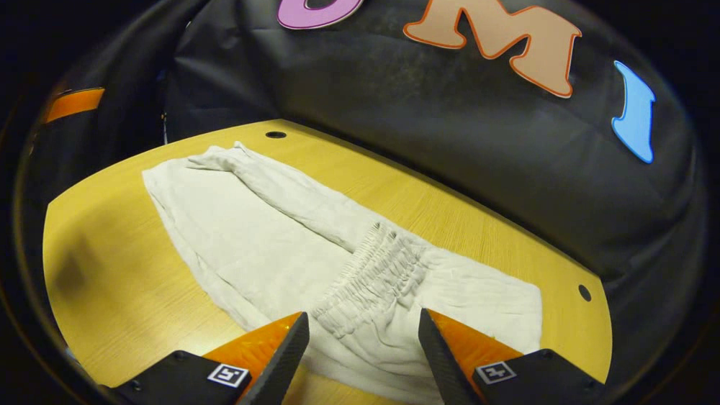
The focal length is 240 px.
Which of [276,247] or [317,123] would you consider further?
[317,123]

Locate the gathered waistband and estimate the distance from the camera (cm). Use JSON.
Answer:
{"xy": [371, 272], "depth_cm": 18.1}

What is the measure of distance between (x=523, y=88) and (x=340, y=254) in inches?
18.86

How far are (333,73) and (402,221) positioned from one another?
41.2 cm

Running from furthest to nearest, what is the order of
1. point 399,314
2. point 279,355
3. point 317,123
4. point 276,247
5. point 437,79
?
1. point 317,123
2. point 437,79
3. point 276,247
4. point 399,314
5. point 279,355

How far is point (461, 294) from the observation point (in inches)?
8.54

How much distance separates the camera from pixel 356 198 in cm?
39.2

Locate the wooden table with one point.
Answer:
(111,272)

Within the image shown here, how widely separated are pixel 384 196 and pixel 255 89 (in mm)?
524

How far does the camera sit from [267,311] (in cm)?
17.7

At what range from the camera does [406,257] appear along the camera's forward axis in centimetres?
20.9

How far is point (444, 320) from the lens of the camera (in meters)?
0.116

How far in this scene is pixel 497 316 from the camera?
0.192 m

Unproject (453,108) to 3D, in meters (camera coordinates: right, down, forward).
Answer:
(0.192, -0.224, 0.415)

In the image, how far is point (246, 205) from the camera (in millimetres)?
302

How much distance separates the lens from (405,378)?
13.3 centimetres

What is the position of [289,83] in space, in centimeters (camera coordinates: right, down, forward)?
(-18.5, -35.8, 51.3)

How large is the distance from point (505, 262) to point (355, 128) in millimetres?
459

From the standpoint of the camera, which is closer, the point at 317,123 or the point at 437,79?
the point at 437,79
